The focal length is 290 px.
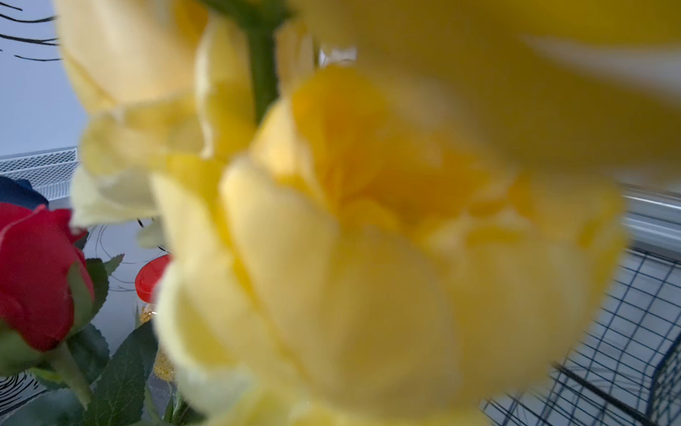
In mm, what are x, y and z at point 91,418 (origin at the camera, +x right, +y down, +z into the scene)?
(-115, 88, 120)

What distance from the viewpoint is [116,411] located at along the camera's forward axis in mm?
127

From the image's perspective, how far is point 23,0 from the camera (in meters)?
0.36

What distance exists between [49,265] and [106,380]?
64mm

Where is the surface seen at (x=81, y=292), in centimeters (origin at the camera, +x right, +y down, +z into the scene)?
(-11.4, 3.2, 11.2)

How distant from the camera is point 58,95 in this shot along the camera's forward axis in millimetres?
421

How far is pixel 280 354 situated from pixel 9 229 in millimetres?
112

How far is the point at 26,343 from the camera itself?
0.310 feet

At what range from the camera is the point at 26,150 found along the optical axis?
41.1cm

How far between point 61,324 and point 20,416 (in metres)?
0.07

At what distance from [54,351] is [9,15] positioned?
55.7cm

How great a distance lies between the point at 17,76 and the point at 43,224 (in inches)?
20.68

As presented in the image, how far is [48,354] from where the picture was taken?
0.11 metres

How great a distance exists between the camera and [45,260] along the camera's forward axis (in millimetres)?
97

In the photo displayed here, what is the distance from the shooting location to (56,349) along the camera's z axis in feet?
0.36

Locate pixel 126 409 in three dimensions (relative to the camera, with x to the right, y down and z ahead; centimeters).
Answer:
(-10.6, 9.0, 13.1)

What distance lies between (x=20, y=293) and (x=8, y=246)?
0.02 m

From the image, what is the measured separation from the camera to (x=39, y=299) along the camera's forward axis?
0.10 meters
